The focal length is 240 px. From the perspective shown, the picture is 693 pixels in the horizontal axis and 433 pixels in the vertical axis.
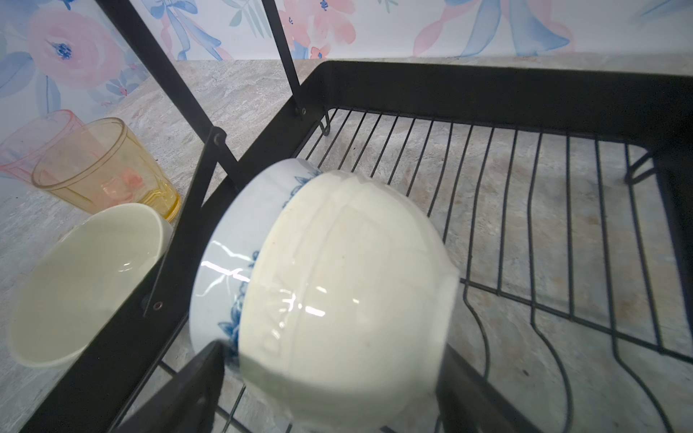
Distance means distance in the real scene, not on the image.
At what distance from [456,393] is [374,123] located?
0.263m

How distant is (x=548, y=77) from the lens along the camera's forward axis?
0.181m

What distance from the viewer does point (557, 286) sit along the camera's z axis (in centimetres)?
16.3

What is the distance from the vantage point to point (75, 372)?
13.0cm

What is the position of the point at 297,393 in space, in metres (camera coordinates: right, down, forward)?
(-0.009, 0.050, 0.074)

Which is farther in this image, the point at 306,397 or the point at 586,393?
the point at 586,393

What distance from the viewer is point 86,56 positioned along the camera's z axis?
48.7 cm

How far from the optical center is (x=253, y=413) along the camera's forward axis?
16.3 centimetres

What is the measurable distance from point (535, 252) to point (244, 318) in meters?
0.204

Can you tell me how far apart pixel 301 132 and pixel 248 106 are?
181mm

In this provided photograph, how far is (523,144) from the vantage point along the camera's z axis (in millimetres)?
228

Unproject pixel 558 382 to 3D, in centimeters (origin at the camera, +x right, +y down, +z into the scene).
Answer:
(13.4, 9.0, 14.0)

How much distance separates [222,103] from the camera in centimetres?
39.4

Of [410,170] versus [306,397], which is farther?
[410,170]

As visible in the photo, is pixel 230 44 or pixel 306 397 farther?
pixel 230 44

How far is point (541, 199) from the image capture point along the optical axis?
0.646ft

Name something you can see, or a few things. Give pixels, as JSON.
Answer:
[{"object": "glossy cream bowl", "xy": [348, 285]}, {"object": "black wire rack", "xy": [487, 86]}]

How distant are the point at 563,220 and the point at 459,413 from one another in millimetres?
184
